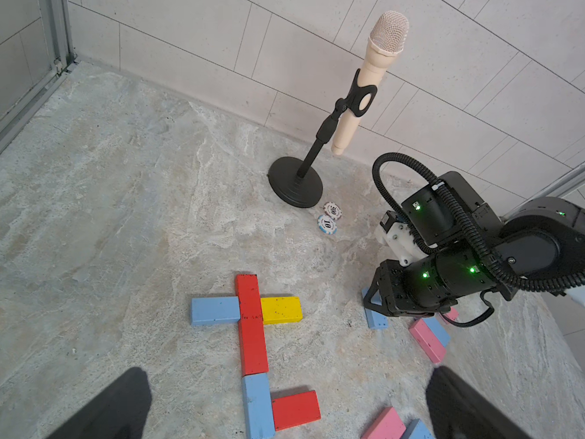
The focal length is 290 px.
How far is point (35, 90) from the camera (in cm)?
47.3
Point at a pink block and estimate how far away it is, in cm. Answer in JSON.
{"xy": [387, 429], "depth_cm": 37.1}
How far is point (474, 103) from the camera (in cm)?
63.7
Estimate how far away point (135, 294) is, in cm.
35.2
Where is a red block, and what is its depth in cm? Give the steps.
Pixel: (294, 409)
Edge pixels: (273, 415), (318, 405)
Size in pixels = sqrt((318 - 273)^2 + (415 - 405)^2) = 46 px
Real size ≈ 5.6 cm
Distance from the camera = focal length * real size / size in pixels = 290 * 5.6 / 46 = 35.3 cm
